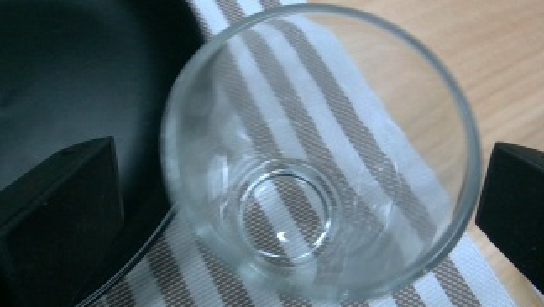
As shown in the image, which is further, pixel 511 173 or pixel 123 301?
pixel 123 301

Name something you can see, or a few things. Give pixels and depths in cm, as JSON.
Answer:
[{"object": "grey-and-white striped placemat", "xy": [240, 301], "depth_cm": 16.5}, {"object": "small round tumbler", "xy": [313, 148], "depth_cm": 17.1}, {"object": "black round plate", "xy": [17, 47], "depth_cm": 18.9}]

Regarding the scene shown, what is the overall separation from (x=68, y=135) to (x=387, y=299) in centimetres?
17.1

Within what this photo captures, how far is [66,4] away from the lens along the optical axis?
0.20m

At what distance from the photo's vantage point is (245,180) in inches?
6.79

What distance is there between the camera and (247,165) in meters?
0.17

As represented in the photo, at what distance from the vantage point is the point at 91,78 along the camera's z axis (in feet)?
0.61

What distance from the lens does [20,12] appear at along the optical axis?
0.19 meters

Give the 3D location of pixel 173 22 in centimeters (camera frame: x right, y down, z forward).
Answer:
(-5.0, -6.7, 18.4)

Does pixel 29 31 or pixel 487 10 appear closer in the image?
pixel 29 31

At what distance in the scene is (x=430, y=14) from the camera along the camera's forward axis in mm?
220

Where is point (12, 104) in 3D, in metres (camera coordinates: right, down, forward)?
(-0.132, -0.025, 0.181)

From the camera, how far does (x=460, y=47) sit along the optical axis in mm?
213

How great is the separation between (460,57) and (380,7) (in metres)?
0.06

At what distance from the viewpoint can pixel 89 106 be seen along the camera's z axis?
0.18 meters

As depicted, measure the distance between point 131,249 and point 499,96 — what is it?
0.20 m

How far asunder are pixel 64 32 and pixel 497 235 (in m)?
0.21
